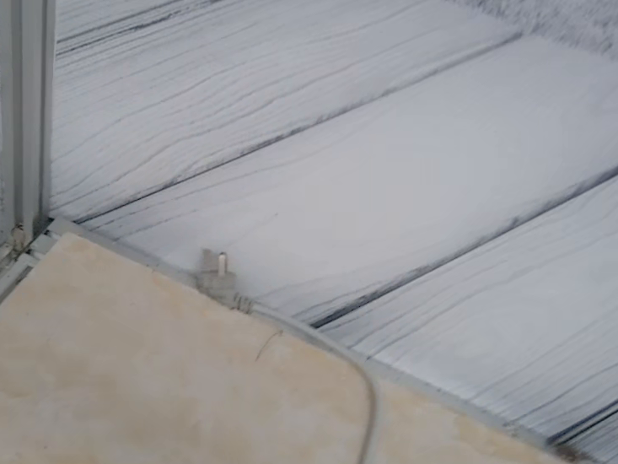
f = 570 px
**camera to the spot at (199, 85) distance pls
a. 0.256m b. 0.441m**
b. 0.441m

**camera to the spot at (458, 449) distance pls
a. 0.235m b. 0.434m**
b. 0.434m

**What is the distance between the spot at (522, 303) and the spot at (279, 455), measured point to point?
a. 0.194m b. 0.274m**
a. 0.194m

